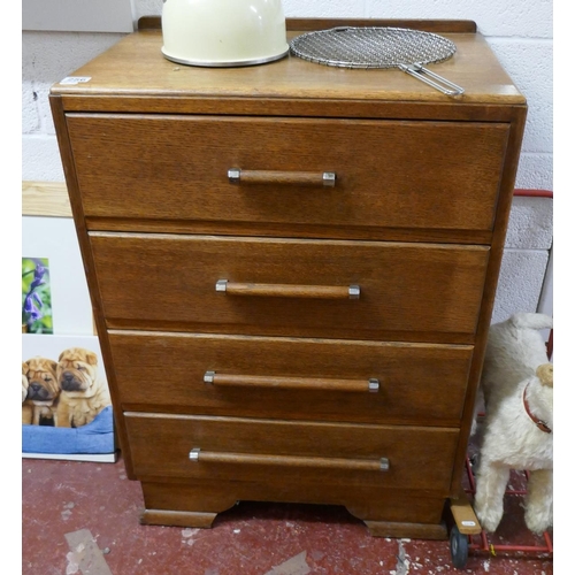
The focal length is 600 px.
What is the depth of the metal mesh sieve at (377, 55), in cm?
92.4
